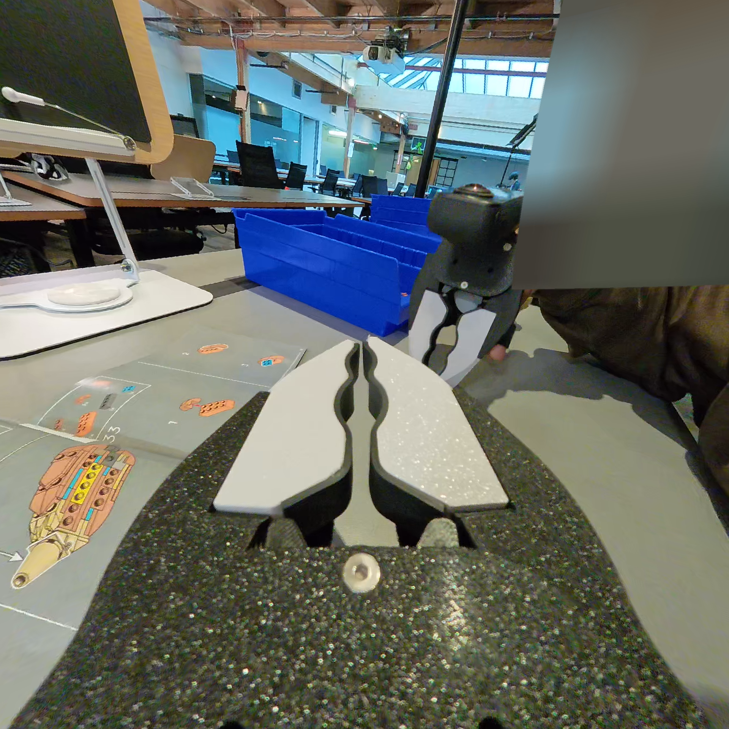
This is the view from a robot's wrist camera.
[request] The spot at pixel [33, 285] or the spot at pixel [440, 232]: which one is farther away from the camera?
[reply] The spot at pixel [33, 285] is the more distant one.
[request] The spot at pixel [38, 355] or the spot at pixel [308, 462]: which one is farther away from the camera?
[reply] The spot at pixel [38, 355] is the more distant one.
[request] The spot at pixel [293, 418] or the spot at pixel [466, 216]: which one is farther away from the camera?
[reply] The spot at pixel [466, 216] is the more distant one.
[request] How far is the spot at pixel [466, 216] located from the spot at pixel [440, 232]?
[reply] It comes to 19 millimeters.
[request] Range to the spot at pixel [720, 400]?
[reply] Around 262 millimeters.
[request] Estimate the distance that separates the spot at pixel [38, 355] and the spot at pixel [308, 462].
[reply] That's roughly 326 millimeters.
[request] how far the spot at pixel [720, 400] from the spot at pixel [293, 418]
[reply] 370 millimeters or so.
